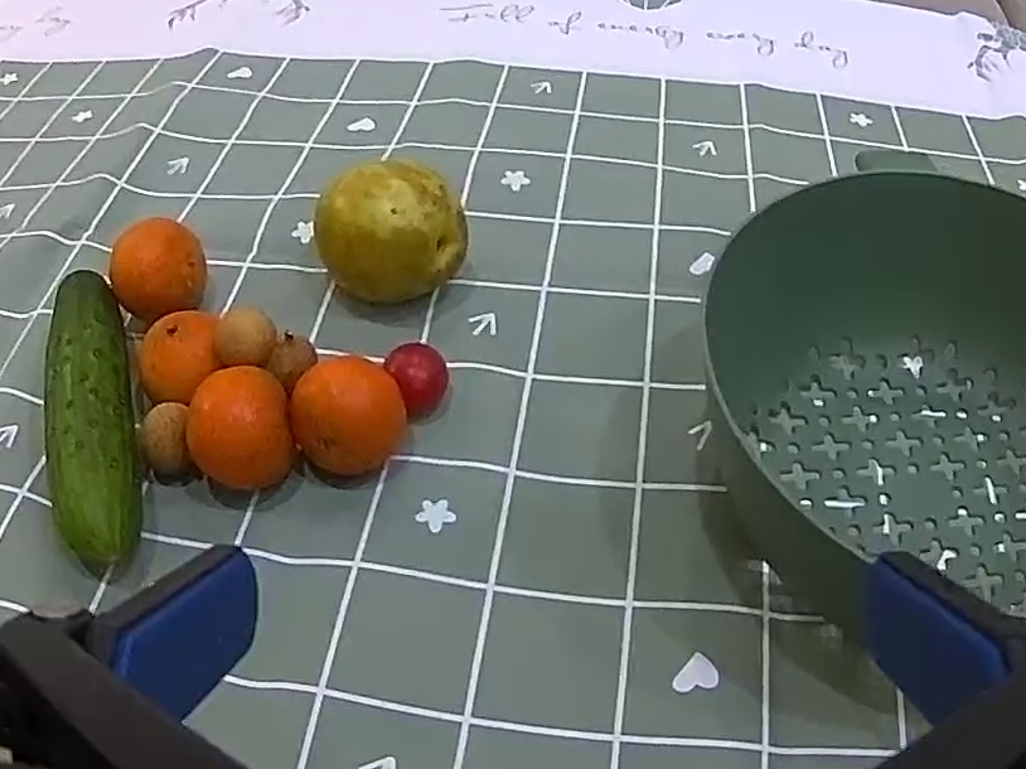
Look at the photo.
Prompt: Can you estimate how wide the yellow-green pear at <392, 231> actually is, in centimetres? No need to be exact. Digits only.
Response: 6

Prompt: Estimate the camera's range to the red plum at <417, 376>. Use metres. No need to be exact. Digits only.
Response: 0.36

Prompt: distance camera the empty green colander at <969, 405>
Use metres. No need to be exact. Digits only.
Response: 0.37

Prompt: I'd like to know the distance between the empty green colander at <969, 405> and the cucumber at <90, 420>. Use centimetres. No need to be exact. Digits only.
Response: 35

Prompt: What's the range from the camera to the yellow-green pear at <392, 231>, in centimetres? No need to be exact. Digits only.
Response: 37

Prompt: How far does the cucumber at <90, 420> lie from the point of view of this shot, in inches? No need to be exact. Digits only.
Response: 13

